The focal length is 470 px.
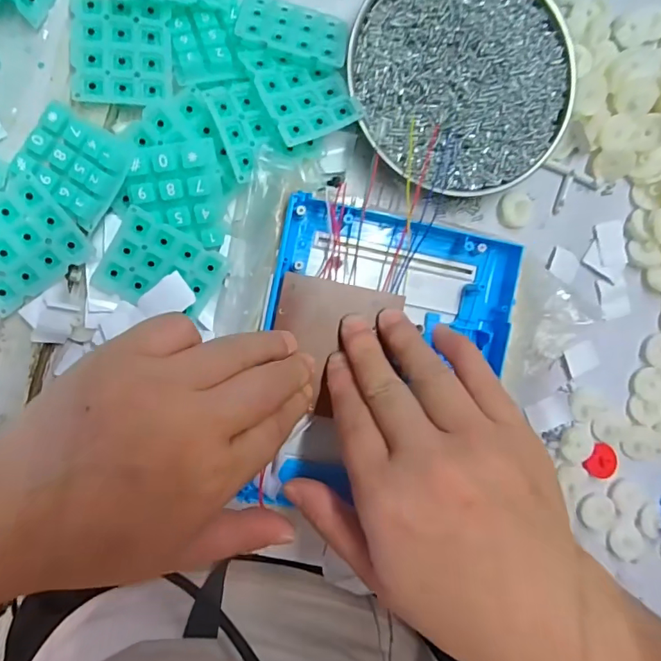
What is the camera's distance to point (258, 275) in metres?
0.25

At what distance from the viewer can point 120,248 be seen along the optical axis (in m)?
0.25

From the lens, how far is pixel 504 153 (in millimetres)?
279

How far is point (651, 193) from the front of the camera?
1.059ft

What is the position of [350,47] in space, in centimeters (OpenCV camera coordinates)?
(1.1, -15.7, 26.2)

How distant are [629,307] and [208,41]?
12.40 inches

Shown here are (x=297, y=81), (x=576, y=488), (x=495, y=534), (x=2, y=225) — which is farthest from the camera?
(x=576, y=488)

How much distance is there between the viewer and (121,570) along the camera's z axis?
177mm

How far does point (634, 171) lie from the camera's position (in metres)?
0.32

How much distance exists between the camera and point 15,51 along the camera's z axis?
0.24 metres

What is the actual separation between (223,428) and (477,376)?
11.4 cm

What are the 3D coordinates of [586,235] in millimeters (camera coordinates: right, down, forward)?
(171, -64, 325)

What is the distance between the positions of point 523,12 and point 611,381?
241 millimetres

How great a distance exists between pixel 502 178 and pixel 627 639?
0.748 ft

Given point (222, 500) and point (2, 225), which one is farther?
point (2, 225)

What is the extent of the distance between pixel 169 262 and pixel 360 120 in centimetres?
13.3

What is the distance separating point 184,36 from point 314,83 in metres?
0.07

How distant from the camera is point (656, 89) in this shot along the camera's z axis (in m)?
0.31

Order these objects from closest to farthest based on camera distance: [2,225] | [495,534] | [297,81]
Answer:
[495,534] → [2,225] → [297,81]

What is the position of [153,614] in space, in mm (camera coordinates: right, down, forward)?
(-115, 184, 307)

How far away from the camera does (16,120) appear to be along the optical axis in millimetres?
242

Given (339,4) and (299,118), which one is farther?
(339,4)

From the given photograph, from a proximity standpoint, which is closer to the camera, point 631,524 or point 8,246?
point 8,246
